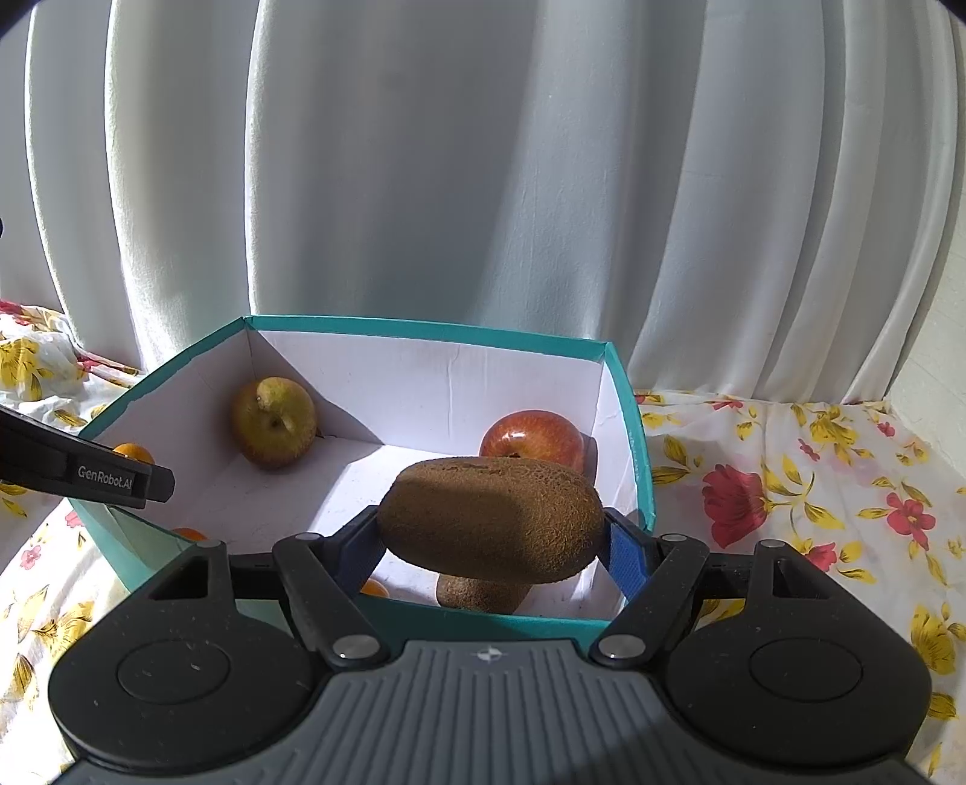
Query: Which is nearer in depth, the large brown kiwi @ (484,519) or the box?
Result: large brown kiwi
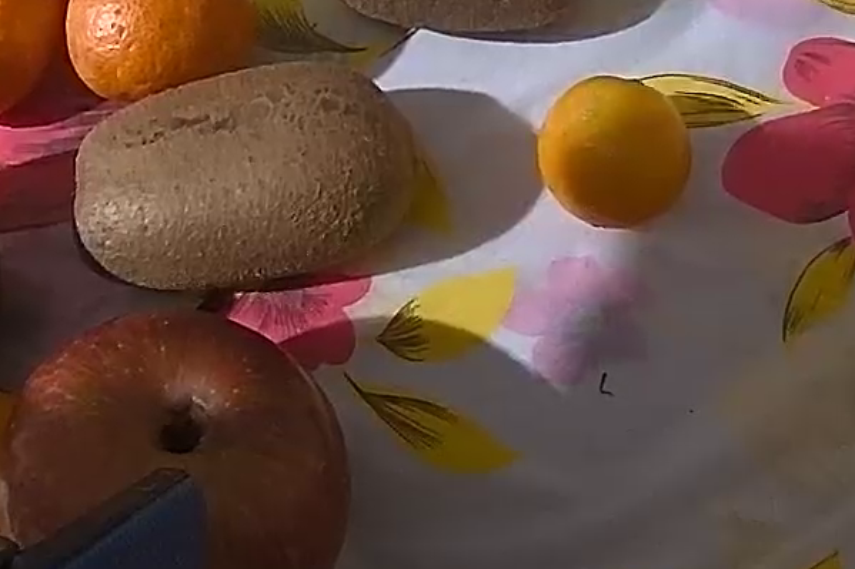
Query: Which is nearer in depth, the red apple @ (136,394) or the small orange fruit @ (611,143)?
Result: red apple
